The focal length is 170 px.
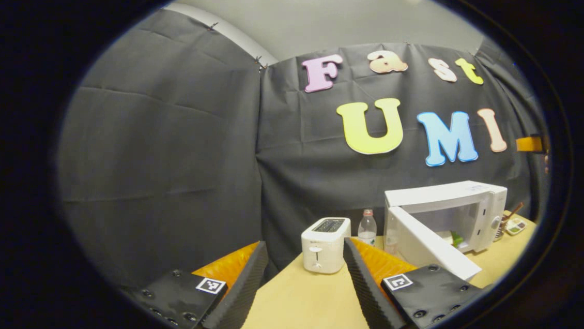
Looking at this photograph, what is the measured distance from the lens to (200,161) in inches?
25.66

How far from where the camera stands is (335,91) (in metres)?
0.884

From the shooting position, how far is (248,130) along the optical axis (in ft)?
3.138

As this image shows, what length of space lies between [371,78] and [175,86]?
3.488ft

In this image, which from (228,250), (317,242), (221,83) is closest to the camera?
(317,242)

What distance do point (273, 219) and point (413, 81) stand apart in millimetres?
1276

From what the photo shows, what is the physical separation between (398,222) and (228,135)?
2.768 ft

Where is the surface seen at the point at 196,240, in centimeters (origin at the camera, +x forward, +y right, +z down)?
(54.0, -40.9, 35.5)

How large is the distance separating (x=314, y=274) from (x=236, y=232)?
18.29 inches

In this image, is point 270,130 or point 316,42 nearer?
point 270,130

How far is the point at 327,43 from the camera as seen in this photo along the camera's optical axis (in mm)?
1832

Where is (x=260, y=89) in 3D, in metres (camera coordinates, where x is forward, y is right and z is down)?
(1.117, -0.243, -0.638)

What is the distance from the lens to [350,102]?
831 millimetres

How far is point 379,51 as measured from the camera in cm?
77.4

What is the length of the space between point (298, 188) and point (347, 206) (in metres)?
0.277

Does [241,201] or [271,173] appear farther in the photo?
[271,173]

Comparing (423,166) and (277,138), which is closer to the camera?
(423,166)

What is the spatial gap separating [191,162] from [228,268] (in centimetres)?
65.4

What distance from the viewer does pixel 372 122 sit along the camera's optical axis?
766 millimetres

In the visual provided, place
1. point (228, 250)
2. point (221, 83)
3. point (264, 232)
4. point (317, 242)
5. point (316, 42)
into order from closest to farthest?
point (317, 242) < point (228, 250) < point (221, 83) < point (264, 232) < point (316, 42)

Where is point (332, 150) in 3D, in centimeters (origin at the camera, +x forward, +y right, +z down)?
(83.0, 20.9, -8.4)

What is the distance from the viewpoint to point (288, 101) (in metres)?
1.004

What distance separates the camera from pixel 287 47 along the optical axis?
2.061m
